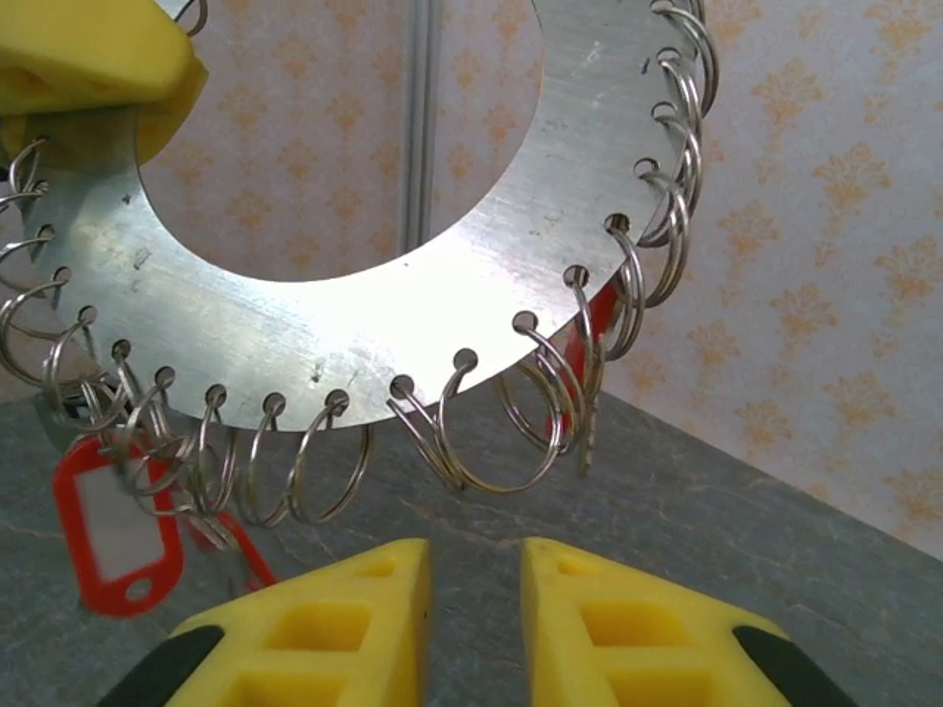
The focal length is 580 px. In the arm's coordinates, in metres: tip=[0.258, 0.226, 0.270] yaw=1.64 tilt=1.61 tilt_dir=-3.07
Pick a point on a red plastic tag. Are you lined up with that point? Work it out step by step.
Red plastic tag: pixel (118, 530)
Spot straight below the gripper: below the image
Gap right in the image ≈ -0.081 m
Gap up in the image ≈ 0.032 m
Image right, in the arm's axes = (cos(yaw), sin(yaw)) = (cos(1.64), sin(1.64)) = (-0.069, 0.998)
Image up, in the arm's axes = (-sin(yaw), cos(yaw)) = (-0.998, -0.069)
Move = gap right × image right + gap up × image up = -0.081 × (-0.069, 0.998) + 0.032 × (-0.998, -0.069) = (-0.026, -0.083) m
Goal = tip + move = (0.258, 0.226) + (-0.026, -0.083) = (0.232, 0.143) m
Length of the move = √((-0.026)² + (-0.083)²) = 0.087 m
Lined up (within 0.02 m)? 0.087 ≥ 0.02, so no
